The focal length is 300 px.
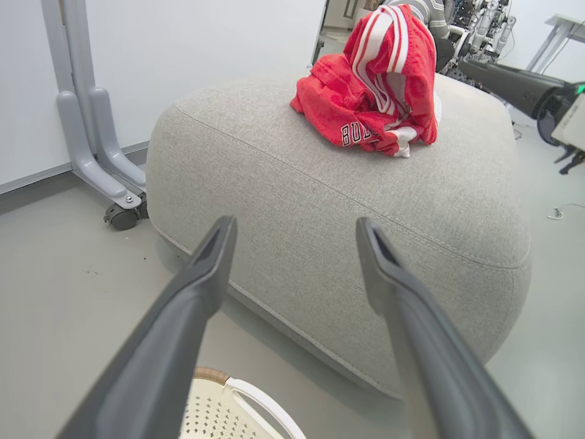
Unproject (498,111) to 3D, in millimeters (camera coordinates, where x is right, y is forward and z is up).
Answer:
(543, 774, 283)

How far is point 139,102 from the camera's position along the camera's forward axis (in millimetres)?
722

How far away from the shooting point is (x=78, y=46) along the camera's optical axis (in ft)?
1.804

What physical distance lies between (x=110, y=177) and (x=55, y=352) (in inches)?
14.54

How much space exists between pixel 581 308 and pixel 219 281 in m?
1.108

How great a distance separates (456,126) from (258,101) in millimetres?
348

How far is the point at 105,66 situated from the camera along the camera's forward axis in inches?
24.07

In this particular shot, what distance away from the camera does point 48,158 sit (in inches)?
23.87

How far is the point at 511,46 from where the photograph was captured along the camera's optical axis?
2737mm

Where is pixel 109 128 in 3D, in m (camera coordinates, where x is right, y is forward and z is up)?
(-0.422, 0.671, 0.211)

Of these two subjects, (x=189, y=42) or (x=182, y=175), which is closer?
(x=182, y=175)

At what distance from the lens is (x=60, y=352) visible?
17.13 inches

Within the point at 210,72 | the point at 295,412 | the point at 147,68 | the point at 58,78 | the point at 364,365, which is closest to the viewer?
the point at 364,365

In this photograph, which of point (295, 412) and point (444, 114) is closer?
point (295, 412)

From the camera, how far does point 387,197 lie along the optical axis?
0.331 metres

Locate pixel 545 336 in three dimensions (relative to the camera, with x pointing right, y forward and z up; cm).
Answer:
(58.9, 69.3, -27.4)

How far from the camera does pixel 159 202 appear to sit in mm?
471

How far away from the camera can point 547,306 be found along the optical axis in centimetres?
77.7

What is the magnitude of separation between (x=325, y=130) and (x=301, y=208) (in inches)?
4.04

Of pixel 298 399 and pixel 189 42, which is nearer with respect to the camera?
pixel 298 399

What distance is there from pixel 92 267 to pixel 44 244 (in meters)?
0.115

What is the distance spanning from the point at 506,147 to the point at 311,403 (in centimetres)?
55.9

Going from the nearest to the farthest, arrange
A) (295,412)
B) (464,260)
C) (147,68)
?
1. (464,260)
2. (295,412)
3. (147,68)
